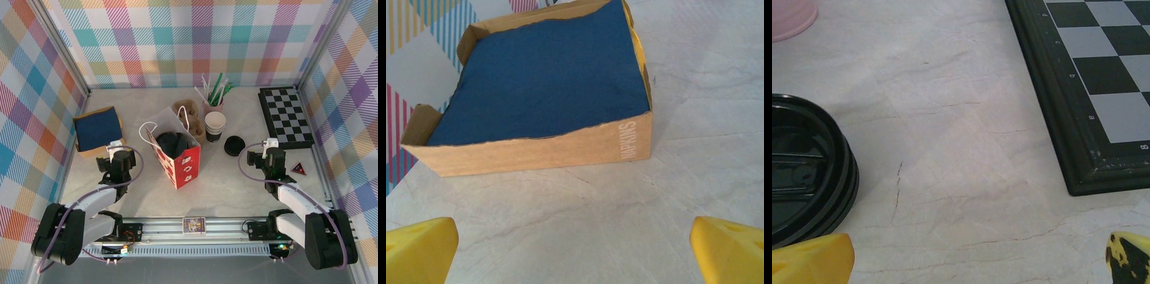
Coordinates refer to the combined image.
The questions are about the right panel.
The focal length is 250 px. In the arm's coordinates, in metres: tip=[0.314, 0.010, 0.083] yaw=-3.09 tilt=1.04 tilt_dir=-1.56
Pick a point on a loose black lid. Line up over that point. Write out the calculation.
Loose black lid: at (804, 175)
Going straight down, the gripper lands at: (971, 274)
Gap right in the picture ≈ -0.099 m
Gap up in the picture ≈ 0.046 m
Picture right, in the arm's axes = (cos(yaw), sin(yaw)) = (cos(-3.09), sin(-3.09)) = (-0.999, -0.052)
Picture up, in the arm's axes = (-sin(yaw), cos(yaw)) = (0.052, -0.999)
Move = gap right × picture right + gap up × picture up = -0.099 × (-0.999, -0.052) + 0.046 × (0.052, -0.999) = (0.101, -0.041) m
Target = tip + move = (0.314, 0.010) + (0.101, -0.041) = (0.415, -0.031) m
Distance to move = √(0.101² + (-0.041)²) = 0.109 m
Lined up already (within 0.02 m)? 0.109 ≥ 0.02, so no
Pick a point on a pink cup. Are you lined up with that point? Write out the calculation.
Pink cup: at (788, 13)
Going straight down, the gripper lands at: (971, 274)
Gap right in the picture ≈ -0.181 m
Gap up in the picture ≈ 0.224 m
Picture right, in the arm's axes = (cos(yaw), sin(yaw)) = (cos(-3.09), sin(-3.09)) = (-0.999, -0.052)
Picture up, in the arm's axes = (-sin(yaw), cos(yaw)) = (0.052, -0.999)
Move = gap right × picture right + gap up × picture up = -0.181 × (-0.999, -0.052) + 0.224 × (0.052, -0.999) = (0.192, -0.214) m
Target = tip + move = (0.314, 0.010) + (0.192, -0.214) = (0.506, -0.204) m
Distance to move = √(0.192² + (-0.214)²) = 0.288 m
Lined up (within 0.02 m)? 0.288 ≥ 0.02, so no
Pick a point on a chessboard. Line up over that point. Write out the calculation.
Chessboard: at (1109, 72)
Going straight down, the gripper lands at: (971, 274)
Gap right in the picture ≈ 0.103 m
Gap up in the picture ≈ 0.136 m
Picture right, in the arm's axes = (cos(yaw), sin(yaw)) = (cos(-3.09), sin(-3.09)) = (-0.999, -0.052)
Picture up, in the arm's axes = (-sin(yaw), cos(yaw)) = (0.052, -0.999)
Move = gap right × picture right + gap up × picture up = 0.103 × (-0.999, -0.052) + 0.136 × (0.052, -0.999) = (-0.096, -0.141) m
Target = tip + move = (0.314, 0.010) + (-0.096, -0.141) = (0.218, -0.131) m
Distance to move = √((-0.096)² + (-0.141)²) = 0.171 m
Lined up already (within 0.02 m)? 0.171 ≥ 0.02, so no
